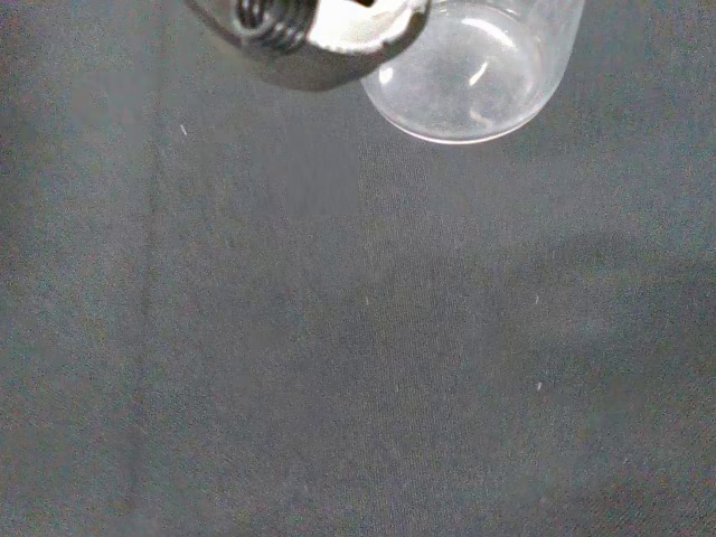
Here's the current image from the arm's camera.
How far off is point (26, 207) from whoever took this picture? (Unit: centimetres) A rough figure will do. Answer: 22 cm.
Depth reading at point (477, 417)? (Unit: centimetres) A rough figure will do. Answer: That's 18 cm.
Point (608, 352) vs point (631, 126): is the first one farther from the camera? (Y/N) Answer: N
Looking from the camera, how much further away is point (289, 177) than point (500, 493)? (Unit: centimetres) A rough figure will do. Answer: Depth difference is 5 cm.
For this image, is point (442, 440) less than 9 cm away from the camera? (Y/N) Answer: N
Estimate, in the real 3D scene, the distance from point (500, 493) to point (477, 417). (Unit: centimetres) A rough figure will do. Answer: The distance is about 2 cm.
